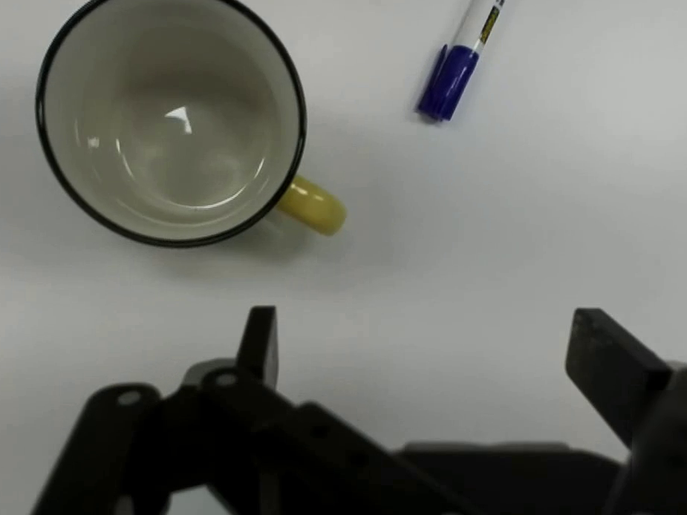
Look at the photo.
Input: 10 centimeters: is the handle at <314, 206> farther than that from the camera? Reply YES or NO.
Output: YES
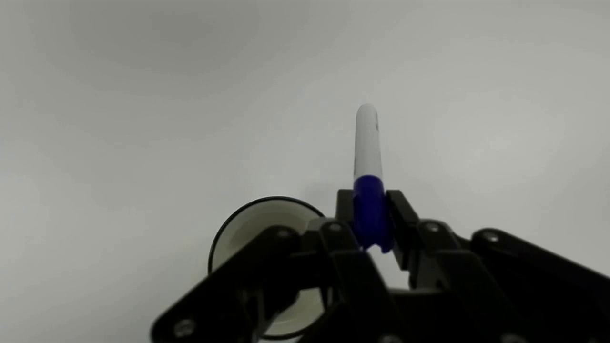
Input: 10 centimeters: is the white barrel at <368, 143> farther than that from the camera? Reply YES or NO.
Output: YES
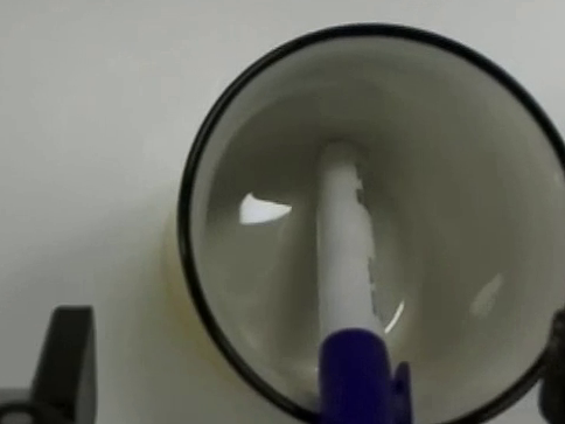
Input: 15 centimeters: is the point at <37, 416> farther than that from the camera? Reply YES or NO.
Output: NO
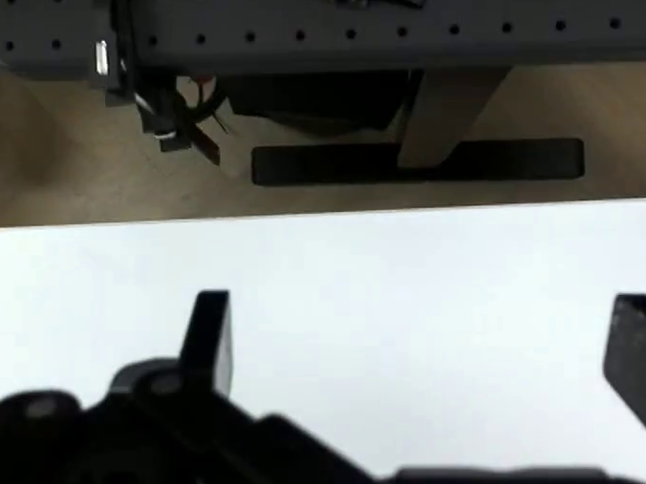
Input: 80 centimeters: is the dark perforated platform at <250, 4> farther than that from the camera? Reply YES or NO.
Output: NO
